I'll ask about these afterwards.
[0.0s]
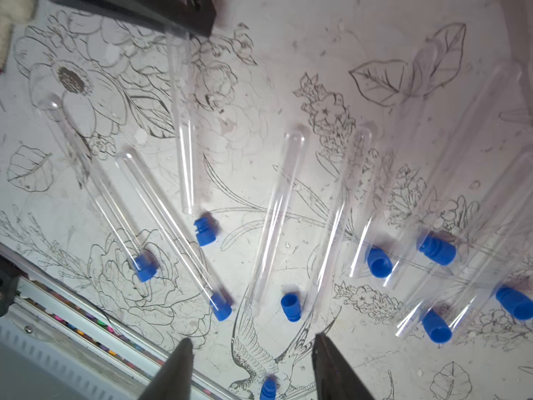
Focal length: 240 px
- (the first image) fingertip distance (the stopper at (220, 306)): 13.3 cm
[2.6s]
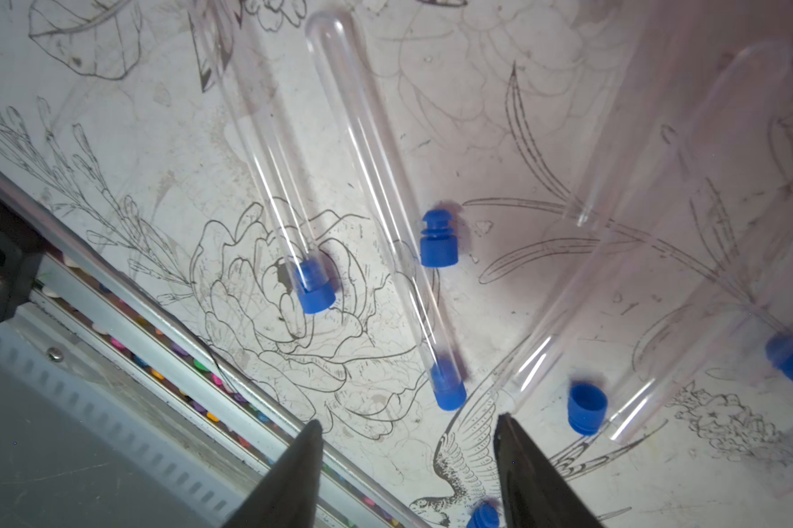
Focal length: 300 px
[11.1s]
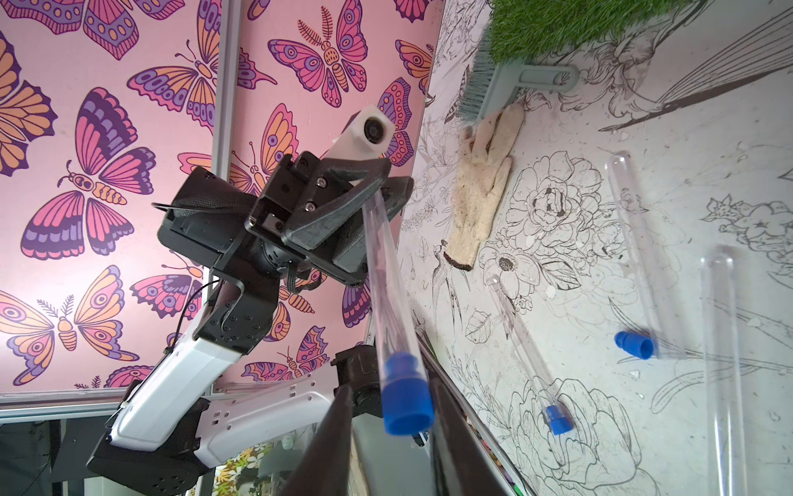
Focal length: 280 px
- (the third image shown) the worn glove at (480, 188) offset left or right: right by 12.1 cm
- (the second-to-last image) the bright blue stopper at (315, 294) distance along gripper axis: 5.3 cm
